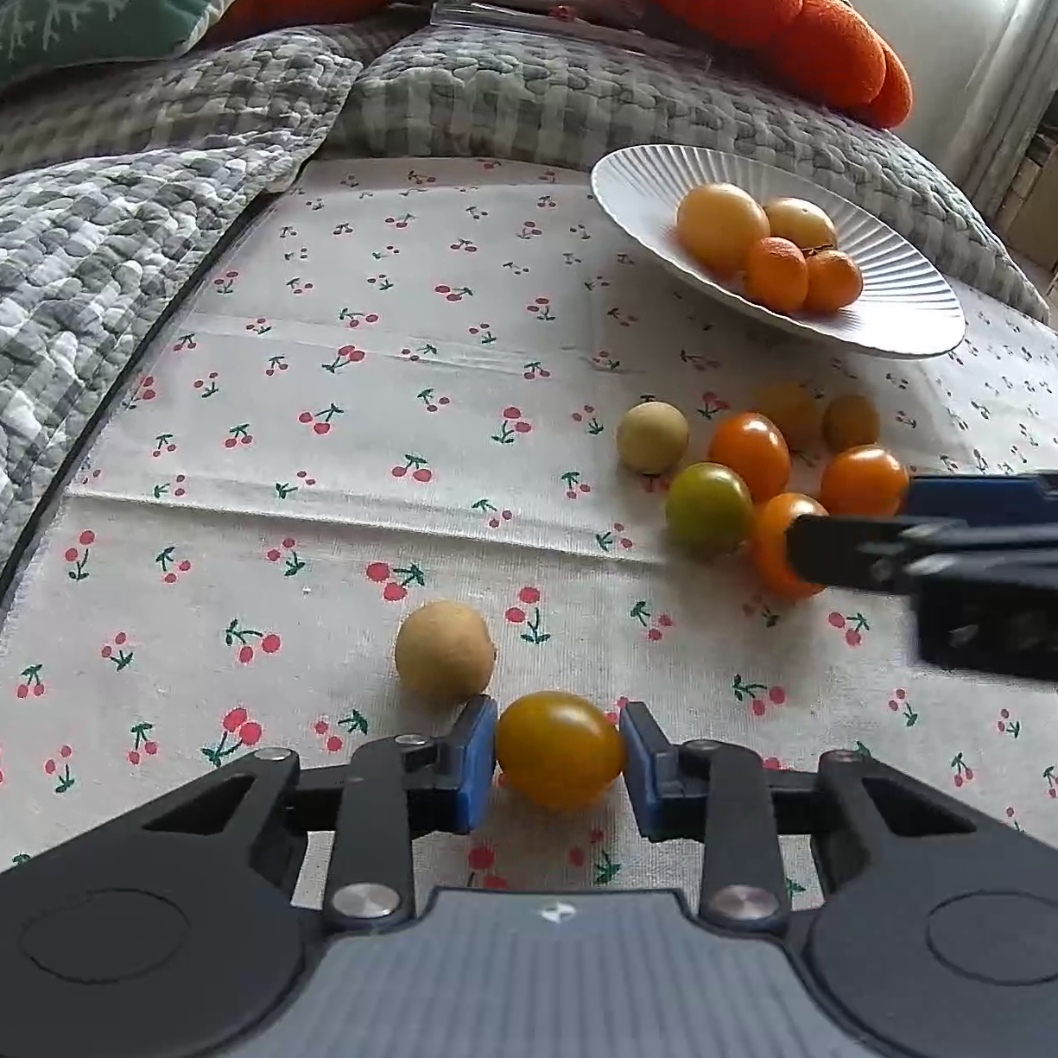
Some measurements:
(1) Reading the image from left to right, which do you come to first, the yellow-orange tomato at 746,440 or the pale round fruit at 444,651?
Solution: The pale round fruit
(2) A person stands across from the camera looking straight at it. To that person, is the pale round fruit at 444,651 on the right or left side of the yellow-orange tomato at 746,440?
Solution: Right
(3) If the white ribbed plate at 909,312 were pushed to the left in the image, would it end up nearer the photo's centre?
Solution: Yes
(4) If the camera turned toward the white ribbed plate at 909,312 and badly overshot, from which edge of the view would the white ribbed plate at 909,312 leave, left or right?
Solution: Left
